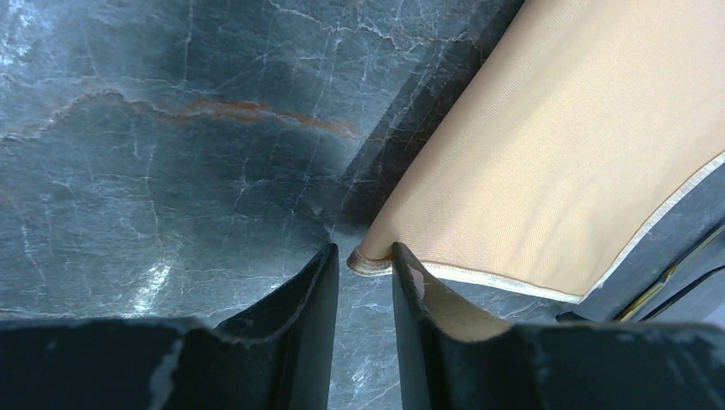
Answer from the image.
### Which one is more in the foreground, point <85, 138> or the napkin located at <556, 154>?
point <85, 138>

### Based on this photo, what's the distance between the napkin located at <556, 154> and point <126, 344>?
Looks like 7.3 in.

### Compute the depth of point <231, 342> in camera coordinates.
Point <231, 342> sits about 1.6 in away.

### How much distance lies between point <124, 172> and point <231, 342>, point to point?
Estimated: 3.4 in.

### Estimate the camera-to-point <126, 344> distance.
The camera is 1.3 in from point <126, 344>.

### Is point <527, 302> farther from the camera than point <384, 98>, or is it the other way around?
I'd go with point <527, 302>.

